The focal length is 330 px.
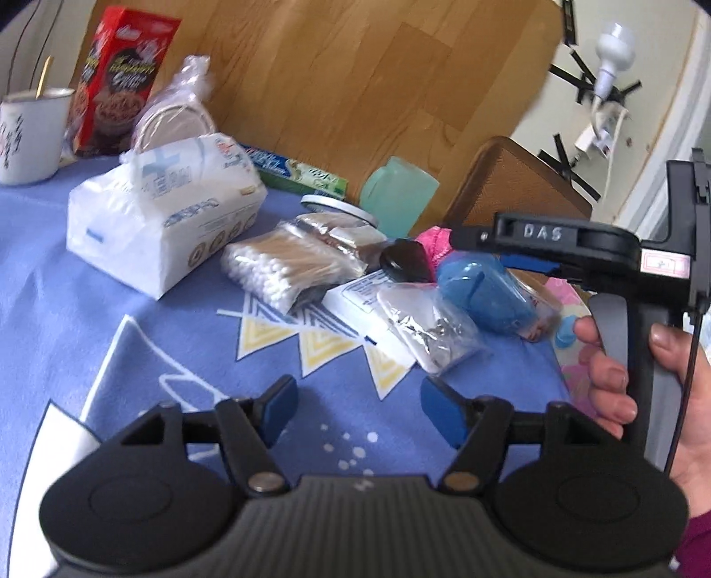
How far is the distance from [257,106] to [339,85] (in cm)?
12.3

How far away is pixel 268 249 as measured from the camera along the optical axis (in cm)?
21.2

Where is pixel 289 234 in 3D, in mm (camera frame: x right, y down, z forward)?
(-57, -54, 247)

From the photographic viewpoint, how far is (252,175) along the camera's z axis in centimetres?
24.3

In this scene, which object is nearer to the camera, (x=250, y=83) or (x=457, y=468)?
(x=457, y=468)

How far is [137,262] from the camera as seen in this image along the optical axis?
0.147 metres

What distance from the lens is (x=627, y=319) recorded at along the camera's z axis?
14.8 centimetres

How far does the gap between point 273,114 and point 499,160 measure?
37.3 cm

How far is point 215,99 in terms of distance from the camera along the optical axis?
0.383 m

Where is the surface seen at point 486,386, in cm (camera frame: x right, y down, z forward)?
(9.6, 6.3, 24.3)

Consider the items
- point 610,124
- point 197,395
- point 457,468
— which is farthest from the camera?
point 610,124

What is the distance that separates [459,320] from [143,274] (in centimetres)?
22.1

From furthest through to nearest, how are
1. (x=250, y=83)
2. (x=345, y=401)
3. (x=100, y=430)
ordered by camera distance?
(x=250, y=83) → (x=345, y=401) → (x=100, y=430)

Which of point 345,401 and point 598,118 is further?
point 598,118

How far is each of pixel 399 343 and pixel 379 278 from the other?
0.238ft

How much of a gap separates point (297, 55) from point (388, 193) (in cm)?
25.1

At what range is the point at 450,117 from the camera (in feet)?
1.507

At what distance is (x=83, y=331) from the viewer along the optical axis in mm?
118

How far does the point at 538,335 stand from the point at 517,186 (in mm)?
308

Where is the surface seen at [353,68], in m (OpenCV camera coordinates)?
(-0.015, -0.346, 0.393)

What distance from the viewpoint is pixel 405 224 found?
456 mm

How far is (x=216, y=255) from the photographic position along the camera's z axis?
0.221 metres

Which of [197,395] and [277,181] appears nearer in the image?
[197,395]
